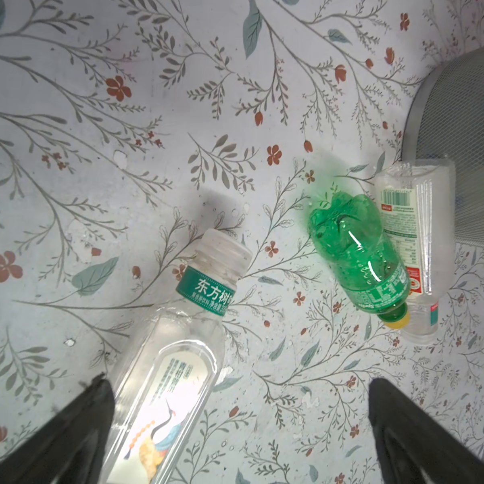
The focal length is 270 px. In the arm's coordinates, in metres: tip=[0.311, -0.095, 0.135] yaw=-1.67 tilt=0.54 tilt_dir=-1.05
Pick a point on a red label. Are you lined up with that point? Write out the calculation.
Red label: pixel (416, 288)
Spot straight below the gripper: (166, 283)
Gap right in the picture ~ 0.249 m
Gap up in the picture ~ -0.027 m
Picture right, in the arm's axes = (cos(yaw), sin(yaw)) = (cos(-1.67), sin(-1.67)) = (-0.099, -0.995)
Picture up, in the arm's axes = (-sin(yaw), cos(yaw)) = (0.995, -0.099)
Move = gap right * picture right + gap up * picture up = 0.249 * (-0.099, -0.995) + (-0.027) * (0.995, -0.099) = (-0.052, -0.245) m
New position = tip + move = (0.311, -0.095) + (-0.052, -0.245) = (0.259, -0.340) m
Distance to move = sqrt((-0.052)**2 + (-0.245)**2) = 0.250 m
Lined up (within 0.02 m)? 0.250 >= 0.02, so no
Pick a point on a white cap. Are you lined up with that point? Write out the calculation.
White cap: pixel (217, 246)
Spot straight below the gripper: (166, 283)
Gap right in the picture ~ 0.028 m
Gap up in the picture ~ 0.032 m
Picture right, in the arm's axes = (cos(yaw), sin(yaw)) = (cos(-1.67), sin(-1.67)) = (-0.099, -0.995)
Picture up, in the arm's axes = (-sin(yaw), cos(yaw)) = (0.995, -0.099)
Move = gap right * picture right + gap up * picture up = 0.028 * (-0.099, -0.995) + 0.032 * (0.995, -0.099) = (0.029, -0.031) m
New position = tip + move = (0.311, -0.095) + (0.029, -0.031) = (0.340, -0.126) m
Distance to move = sqrt(0.029**2 + (-0.031)**2) = 0.042 m
Lined up (within 0.02 m)? 0.042 >= 0.02, so no
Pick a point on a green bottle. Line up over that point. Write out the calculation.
Green bottle: pixel (352, 243)
Spot straight below the gripper: (166, 283)
Gap right in the picture ~ 0.142 m
Gap up in the picture ~ 0.027 m
Picture right, in the arm's axes = (cos(yaw), sin(yaw)) = (cos(-1.67), sin(-1.67)) = (-0.099, -0.995)
Picture up, in the arm's axes = (-sin(yaw), cos(yaw)) = (0.995, -0.099)
Move = gap right * picture right + gap up * picture up = 0.142 * (-0.099, -0.995) + 0.027 * (0.995, -0.099) = (0.013, -0.144) m
New position = tip + move = (0.311, -0.095) + (0.013, -0.144) = (0.324, -0.239) m
Distance to move = sqrt(0.013**2 + (-0.144)**2) = 0.145 m
Already lined up (within 0.02 m)? 0.145 >= 0.02, so no
